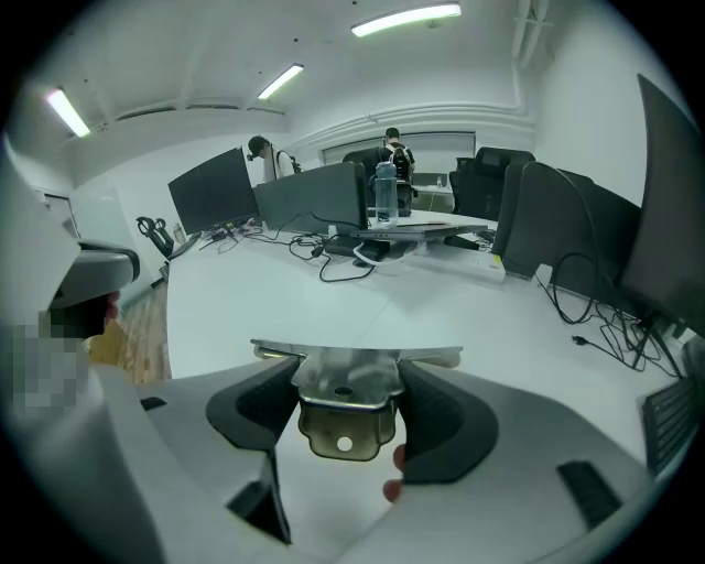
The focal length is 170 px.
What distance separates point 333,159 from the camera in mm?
3897

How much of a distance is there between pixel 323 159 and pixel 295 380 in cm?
522.1

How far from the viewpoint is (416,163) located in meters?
2.85

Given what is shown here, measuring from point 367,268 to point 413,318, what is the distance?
186 mm

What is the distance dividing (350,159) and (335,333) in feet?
4.40

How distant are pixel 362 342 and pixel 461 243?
0.37 metres

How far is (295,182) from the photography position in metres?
0.57

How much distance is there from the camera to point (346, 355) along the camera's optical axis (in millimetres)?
111

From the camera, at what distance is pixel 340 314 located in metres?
0.29

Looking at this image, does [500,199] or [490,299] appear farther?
[500,199]

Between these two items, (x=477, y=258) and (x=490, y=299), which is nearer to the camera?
(x=490, y=299)

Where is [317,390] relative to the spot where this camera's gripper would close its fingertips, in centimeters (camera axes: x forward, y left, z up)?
(-2.2, 1.4, -1.2)

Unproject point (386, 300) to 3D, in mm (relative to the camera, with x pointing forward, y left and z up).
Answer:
(309, -62, -41)

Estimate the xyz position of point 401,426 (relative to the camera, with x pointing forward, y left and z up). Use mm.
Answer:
(142, -53, -162)

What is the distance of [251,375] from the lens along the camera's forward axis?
70 millimetres

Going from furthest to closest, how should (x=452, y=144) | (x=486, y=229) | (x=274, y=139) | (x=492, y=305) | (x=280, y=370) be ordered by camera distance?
(x=274, y=139) > (x=452, y=144) > (x=486, y=229) > (x=492, y=305) > (x=280, y=370)

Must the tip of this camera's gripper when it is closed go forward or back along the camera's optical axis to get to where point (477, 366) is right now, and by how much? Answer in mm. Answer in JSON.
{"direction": "forward", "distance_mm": 70}

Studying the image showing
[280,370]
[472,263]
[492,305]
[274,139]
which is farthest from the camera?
[274,139]

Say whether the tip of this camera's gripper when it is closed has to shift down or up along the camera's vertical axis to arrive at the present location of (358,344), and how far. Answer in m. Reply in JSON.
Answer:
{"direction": "down", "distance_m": 0.044}

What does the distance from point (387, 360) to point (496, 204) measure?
1104 mm

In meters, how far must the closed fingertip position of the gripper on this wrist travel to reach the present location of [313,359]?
0.02

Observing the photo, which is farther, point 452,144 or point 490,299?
point 452,144

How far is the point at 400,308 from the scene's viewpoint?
28.6 cm

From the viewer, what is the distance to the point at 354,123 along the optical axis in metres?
2.59

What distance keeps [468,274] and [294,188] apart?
65.2 centimetres

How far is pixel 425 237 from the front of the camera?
27.0 centimetres

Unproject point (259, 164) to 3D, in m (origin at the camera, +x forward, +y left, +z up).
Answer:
(3.268, 2.285, 2.777)
